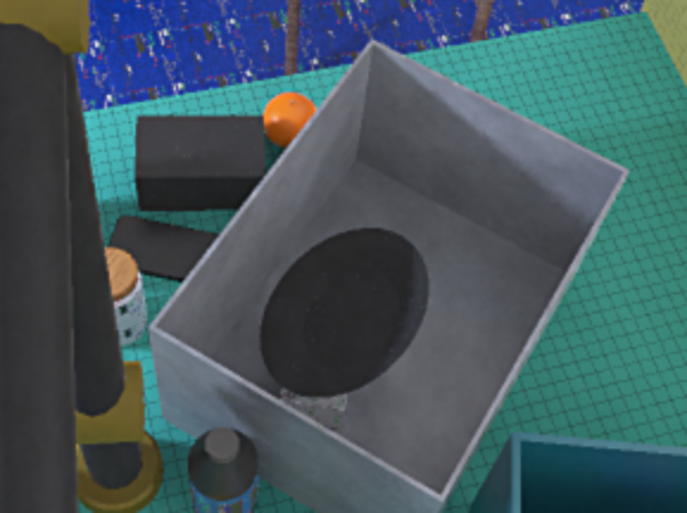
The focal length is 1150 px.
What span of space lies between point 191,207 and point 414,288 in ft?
1.09

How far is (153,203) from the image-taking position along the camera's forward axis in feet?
4.35

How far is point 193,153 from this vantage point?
1.30 metres

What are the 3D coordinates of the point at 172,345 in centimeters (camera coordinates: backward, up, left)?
(-103.0, -7.9, 15.2)

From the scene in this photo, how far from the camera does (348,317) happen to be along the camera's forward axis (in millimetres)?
1175

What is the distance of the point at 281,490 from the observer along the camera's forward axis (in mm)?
1190

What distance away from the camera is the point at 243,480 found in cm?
107.1

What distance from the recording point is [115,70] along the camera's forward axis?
2597mm

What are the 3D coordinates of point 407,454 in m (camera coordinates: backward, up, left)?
(-1.218, -0.209, -0.068)

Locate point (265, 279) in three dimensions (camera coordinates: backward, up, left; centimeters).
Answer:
(-129.3, -2.5, 8.8)

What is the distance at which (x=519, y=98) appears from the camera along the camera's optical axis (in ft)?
4.80

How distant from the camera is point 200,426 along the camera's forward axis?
3.836 feet

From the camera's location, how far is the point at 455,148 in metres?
1.27
